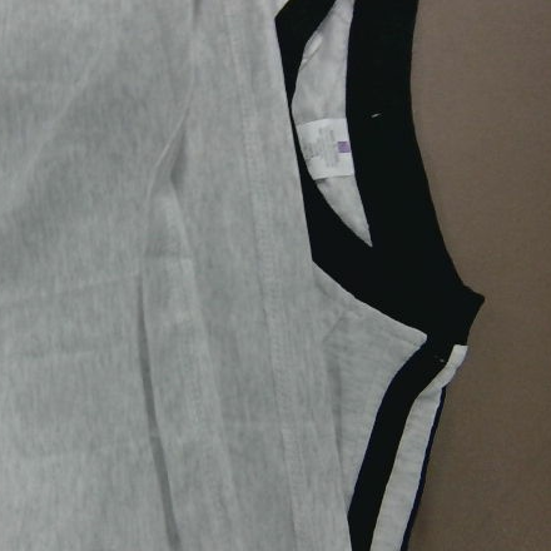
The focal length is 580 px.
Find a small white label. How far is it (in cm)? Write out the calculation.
Position in the image: (324, 137)
Edges: (320, 121), (330, 176)
Span in the image = sqrt((330 - 320)^2 + (176 - 121)^2) = 56 px
True span: about 2.5 cm
Distance = focal length * true span / span in the image = 580 * 2.5 / 56 = 25.9 cm
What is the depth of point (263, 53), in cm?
25.5
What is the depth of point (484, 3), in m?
0.258
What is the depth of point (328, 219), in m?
0.245
